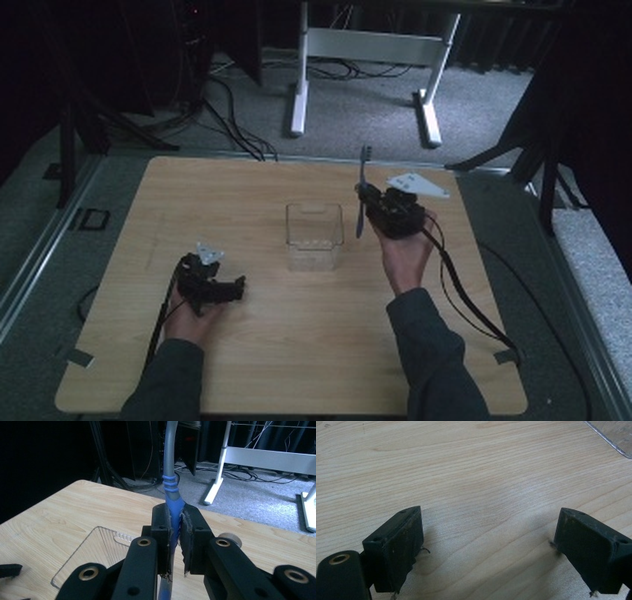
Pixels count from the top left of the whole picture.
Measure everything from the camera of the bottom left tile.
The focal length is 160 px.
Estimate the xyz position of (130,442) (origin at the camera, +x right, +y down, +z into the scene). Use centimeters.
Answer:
(-24.2, -62.7, 147.4)

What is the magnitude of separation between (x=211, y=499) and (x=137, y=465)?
2.601 feet

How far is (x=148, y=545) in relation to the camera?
0.07m

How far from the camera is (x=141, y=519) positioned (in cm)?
42.0

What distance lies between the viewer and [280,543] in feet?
1.10

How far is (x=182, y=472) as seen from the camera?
6.325 feet

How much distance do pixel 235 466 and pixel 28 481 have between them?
195.2cm

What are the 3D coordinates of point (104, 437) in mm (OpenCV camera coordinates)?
(-445, -609, 1342)

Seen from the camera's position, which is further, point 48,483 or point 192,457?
point 192,457

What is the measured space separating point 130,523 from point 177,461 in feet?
5.96

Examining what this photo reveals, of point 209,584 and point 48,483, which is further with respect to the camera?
point 48,483

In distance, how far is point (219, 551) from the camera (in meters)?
0.07

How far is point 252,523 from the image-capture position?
38.7cm

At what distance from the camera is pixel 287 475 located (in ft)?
5.74

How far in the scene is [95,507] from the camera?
46.5 centimetres

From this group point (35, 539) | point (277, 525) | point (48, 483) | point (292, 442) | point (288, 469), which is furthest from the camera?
point (292, 442)

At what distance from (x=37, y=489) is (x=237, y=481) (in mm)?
1758
